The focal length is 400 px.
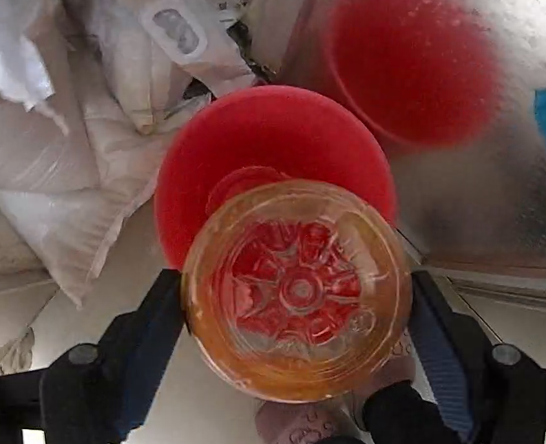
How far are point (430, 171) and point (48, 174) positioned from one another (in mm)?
358

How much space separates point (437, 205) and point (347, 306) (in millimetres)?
310

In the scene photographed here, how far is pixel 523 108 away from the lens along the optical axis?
179 mm

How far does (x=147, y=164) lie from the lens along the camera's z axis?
0.423 meters

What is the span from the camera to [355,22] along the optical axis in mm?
233

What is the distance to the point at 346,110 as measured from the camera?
34.3cm

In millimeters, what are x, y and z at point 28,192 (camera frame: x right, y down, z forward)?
(-270, -24, 375)

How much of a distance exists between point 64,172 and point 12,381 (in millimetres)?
337

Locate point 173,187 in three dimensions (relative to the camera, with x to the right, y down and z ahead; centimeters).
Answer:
(-8.9, -2.9, 34.6)

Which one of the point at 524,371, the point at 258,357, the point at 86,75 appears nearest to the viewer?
the point at 524,371

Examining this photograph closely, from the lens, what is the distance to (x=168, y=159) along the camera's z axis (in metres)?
0.328

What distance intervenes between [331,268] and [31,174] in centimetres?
32.9

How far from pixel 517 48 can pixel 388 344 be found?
15.6 cm

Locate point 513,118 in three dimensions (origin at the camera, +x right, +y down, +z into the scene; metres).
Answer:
(0.140, -0.057, 0.193)

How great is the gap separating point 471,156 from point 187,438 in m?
0.576

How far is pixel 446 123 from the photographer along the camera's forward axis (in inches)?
9.88

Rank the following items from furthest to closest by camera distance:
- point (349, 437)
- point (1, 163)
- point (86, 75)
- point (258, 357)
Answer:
point (349, 437) → point (86, 75) → point (1, 163) → point (258, 357)

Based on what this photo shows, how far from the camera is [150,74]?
357mm

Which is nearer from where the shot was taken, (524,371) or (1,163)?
(524,371)

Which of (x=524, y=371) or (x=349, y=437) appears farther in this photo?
(x=349, y=437)

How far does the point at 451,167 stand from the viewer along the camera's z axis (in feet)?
0.958

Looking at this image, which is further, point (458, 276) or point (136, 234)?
point (136, 234)

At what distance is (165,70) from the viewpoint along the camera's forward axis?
0.360 meters
